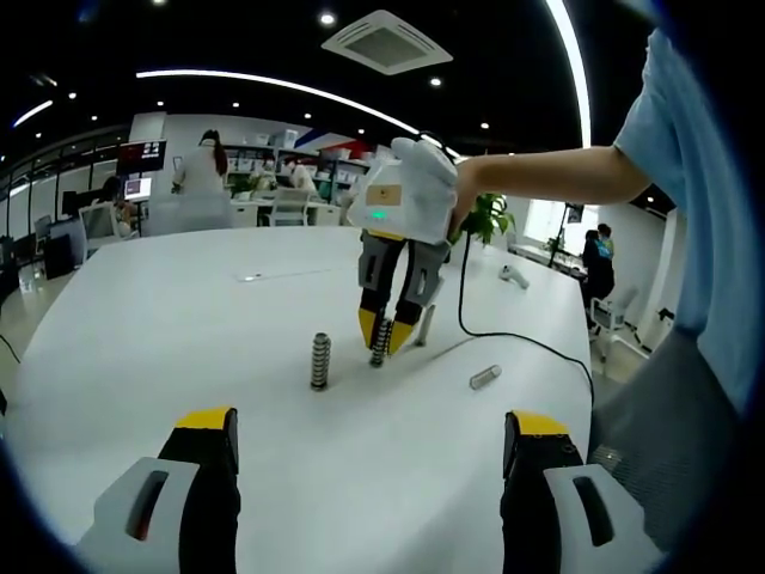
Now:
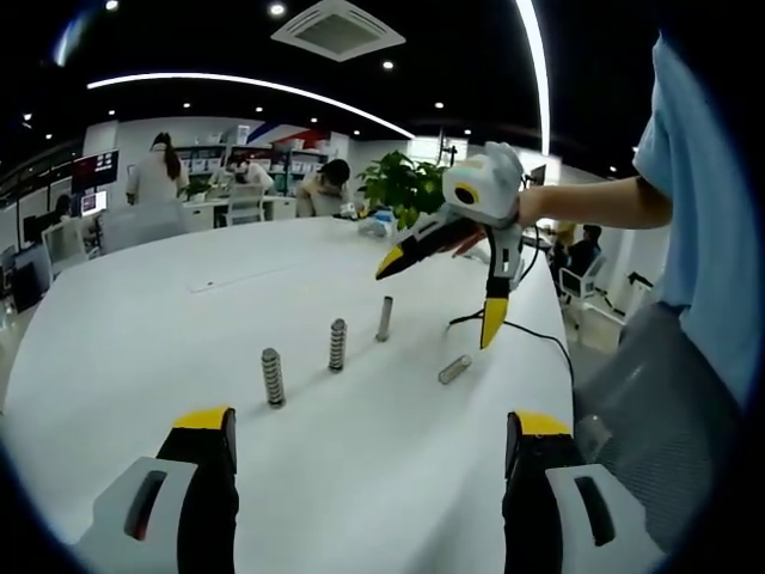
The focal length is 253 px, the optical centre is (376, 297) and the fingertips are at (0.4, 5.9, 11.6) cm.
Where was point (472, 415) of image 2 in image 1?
[497, 420]
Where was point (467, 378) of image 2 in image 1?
[495, 388]
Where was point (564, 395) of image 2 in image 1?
[583, 413]
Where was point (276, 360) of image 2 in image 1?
[327, 345]
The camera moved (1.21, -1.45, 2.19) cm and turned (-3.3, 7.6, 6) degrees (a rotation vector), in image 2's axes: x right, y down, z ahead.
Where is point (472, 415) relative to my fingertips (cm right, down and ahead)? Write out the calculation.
In image 1: (497, 420)
Lens distortion: too large to triangulate
Depth ~ 21.1 cm
Right of the camera ~ 9.2 cm
Down from the camera ~ 11.3 cm
From the fingertips = (right, down, depth) - fingertips = (9.2, 11.3, 21.1) - (0.4, 5.9, 11.6) = (8.8, 5.4, 9.5) cm
Between the fingers? no
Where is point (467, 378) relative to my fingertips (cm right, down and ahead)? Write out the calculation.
In image 1: (495, 388)
Lens distortion: too large to triangulate
Depth ~ 26.3 cm
Right of the camera ~ 10.4 cm
Down from the camera ~ 9.2 cm
From the fingertips = (right, down, depth) - fingertips = (10.4, 9.2, 26.3) - (0.4, 5.9, 11.6) = (10.0, 3.3, 14.7) cm
Between the fingers? no
